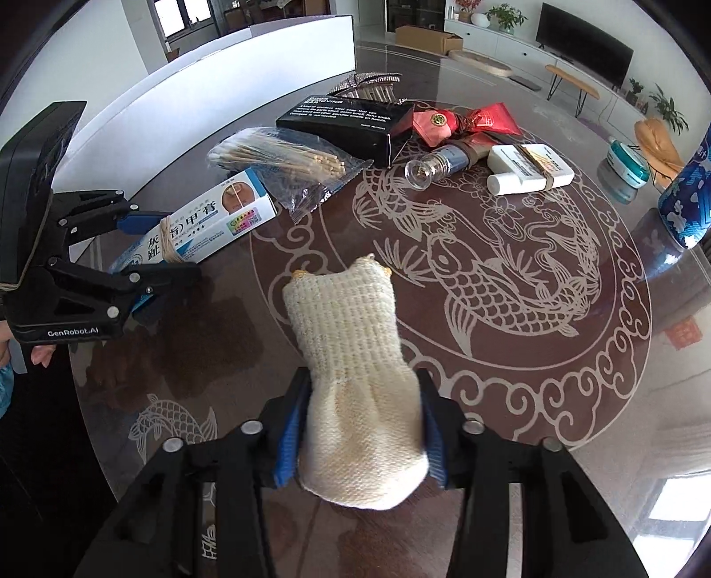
Operator: At which pixel can you see the white tube, and how far away, in millimetres? Answer unknown if you can't see it.
Robot: column 529, row 171, 173 mm
Operator: Taking depth into account, what's the distance between the spot at column 563, row 424 and the spot at column 166, row 330 in millimetres? Answer in a sentence.
Robot: In the real scene, the spot at column 563, row 424 and the spot at column 166, row 330 are separated by 256 mm, point to point.
Operator: How far from the camera would you say the cream knitted mitt at column 356, row 383 is in millimetres? Answer in a sentence. Answer unknown if you can't see it.
Robot: In this image, the depth of the cream knitted mitt at column 356, row 383 is roughly 99 mm.
